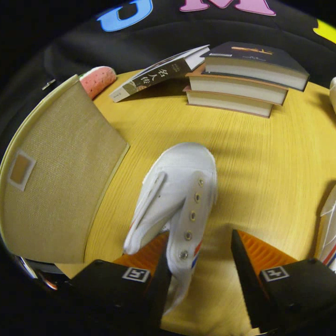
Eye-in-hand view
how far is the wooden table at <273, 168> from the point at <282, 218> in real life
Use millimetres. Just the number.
84
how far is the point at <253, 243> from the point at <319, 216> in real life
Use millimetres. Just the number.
131
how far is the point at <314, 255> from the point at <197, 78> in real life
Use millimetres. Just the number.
367
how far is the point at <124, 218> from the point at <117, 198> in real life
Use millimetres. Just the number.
39
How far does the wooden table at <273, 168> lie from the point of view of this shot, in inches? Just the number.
7.0
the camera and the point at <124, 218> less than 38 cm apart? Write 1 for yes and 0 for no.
1
